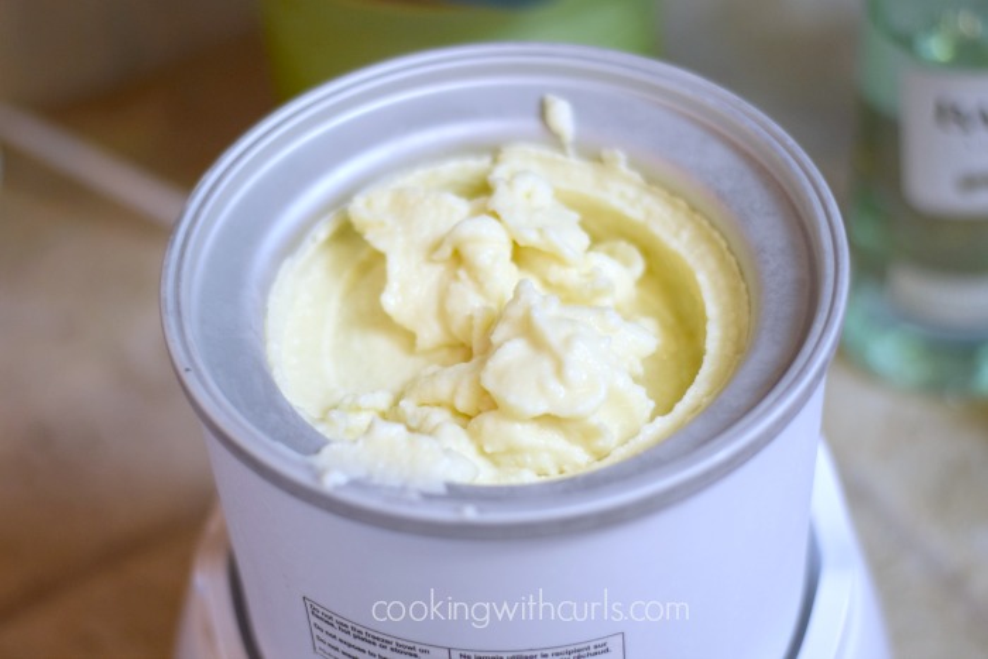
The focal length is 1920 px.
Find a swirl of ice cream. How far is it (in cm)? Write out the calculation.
Location: (504, 319)
Endpoints: (271, 357), (741, 281)
Size in the image = √((741 - 271)² + (357 - 281)²) = 476 px
Actual size ≈ 13.0 cm
Depth = focal length × actual size / size in the image = 1920 × 13.0 / 476 = 52.4 cm
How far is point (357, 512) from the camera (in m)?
0.453
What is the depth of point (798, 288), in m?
0.495
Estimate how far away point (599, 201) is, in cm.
55.2
